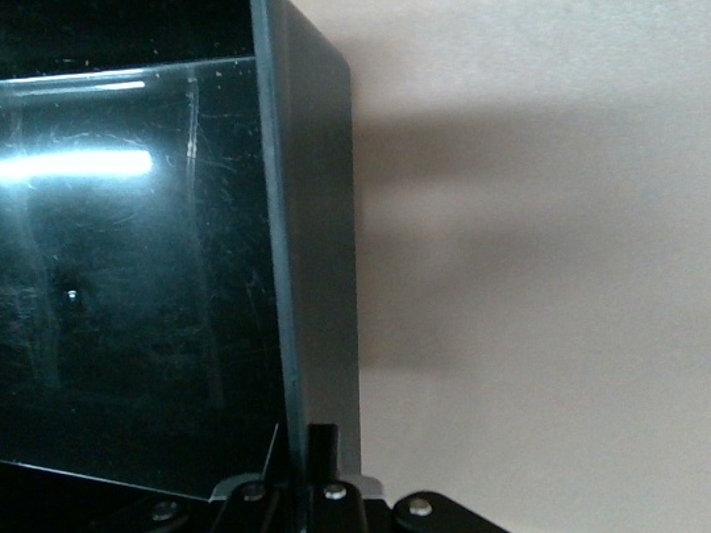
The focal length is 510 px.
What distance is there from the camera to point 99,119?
0.223 metres

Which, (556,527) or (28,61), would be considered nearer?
(28,61)

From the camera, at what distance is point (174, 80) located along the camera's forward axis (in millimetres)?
207

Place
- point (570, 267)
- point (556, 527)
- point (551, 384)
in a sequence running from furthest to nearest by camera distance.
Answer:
point (556, 527), point (551, 384), point (570, 267)

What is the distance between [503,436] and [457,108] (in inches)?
6.66

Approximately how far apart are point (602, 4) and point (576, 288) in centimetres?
11.8

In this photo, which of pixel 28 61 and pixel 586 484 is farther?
pixel 586 484

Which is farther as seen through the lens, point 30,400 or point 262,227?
point 30,400

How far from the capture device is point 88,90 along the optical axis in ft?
0.719

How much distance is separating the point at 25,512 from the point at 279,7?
256 mm

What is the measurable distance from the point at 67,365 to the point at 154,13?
209mm

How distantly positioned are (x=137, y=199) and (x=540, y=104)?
18.2cm

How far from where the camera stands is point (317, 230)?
134mm

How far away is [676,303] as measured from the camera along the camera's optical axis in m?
0.225

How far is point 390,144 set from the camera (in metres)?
0.238

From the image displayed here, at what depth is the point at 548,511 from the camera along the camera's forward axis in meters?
0.278

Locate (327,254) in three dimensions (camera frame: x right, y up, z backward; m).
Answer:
(-0.008, 0.003, -0.145)

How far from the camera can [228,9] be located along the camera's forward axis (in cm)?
13.8

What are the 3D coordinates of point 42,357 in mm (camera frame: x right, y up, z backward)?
(-174, -51, -276)

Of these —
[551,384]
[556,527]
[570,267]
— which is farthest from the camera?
[556,527]

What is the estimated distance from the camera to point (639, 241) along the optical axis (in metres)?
0.221

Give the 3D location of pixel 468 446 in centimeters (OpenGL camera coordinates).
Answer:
(6.1, -9.9, -27.9)

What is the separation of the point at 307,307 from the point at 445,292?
141 mm
